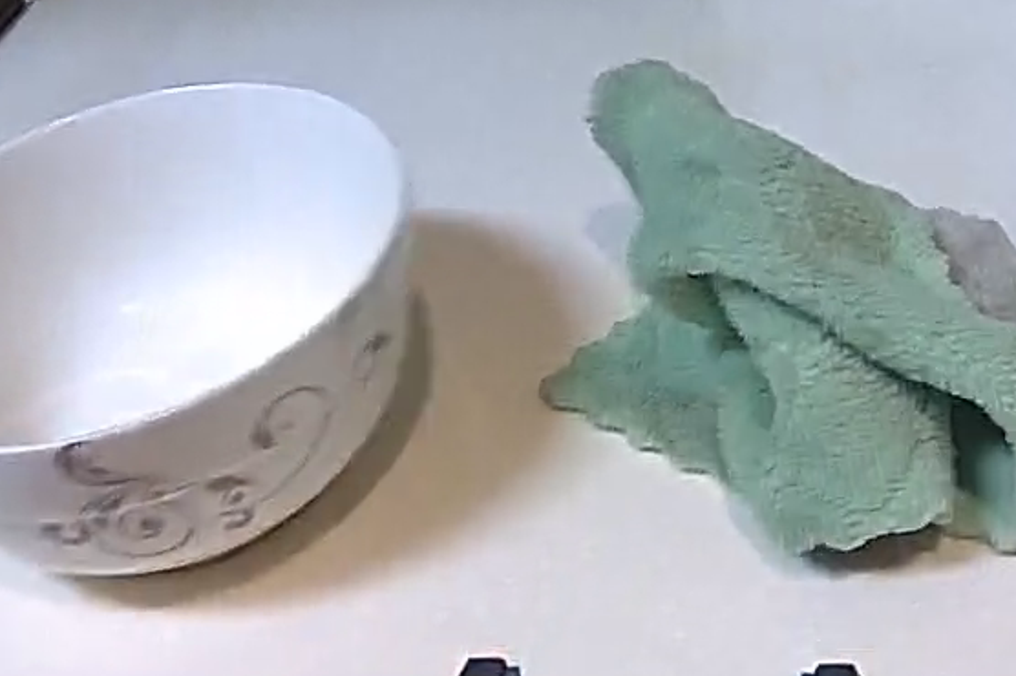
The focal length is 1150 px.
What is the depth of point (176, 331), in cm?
34.5
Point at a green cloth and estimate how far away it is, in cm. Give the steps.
Pixel: (808, 359)
Edges: (724, 481), (890, 193)
Apparent span = sqrt((890 - 724)^2 + (481 - 193)^2) = 332 px
Real span ≈ 7.9 cm
Depth = focal length * real span / apparent span = 1150 * 7.9 / 332 = 27.4 cm
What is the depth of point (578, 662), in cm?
25.8
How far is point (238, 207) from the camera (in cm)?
35.0
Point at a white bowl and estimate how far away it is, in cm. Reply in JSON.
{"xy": [128, 342], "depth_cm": 34.2}
